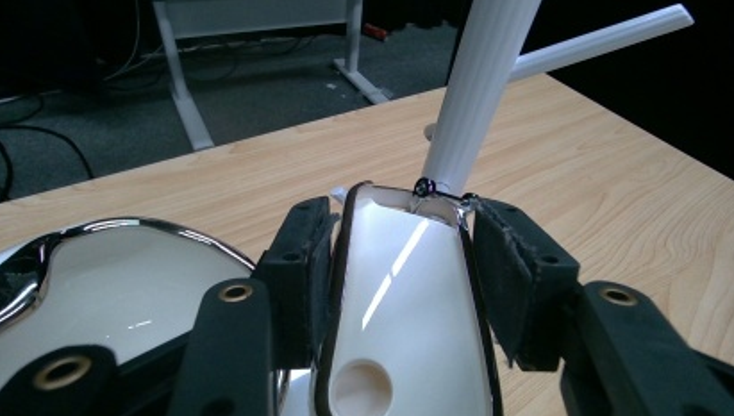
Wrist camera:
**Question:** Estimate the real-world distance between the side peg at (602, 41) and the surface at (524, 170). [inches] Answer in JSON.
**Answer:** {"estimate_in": 11.8}

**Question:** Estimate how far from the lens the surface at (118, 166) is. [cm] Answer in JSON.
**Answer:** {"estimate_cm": 126.3}

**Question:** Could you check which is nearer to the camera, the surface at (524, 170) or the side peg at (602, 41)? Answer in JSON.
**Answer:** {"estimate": "side peg at (602, 41)"}

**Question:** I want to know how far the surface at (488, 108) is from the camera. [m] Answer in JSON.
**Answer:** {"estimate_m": 0.138}

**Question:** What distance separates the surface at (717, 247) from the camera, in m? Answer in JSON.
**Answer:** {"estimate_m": 0.358}

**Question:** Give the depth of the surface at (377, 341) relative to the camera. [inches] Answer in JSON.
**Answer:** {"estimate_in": 3.0}

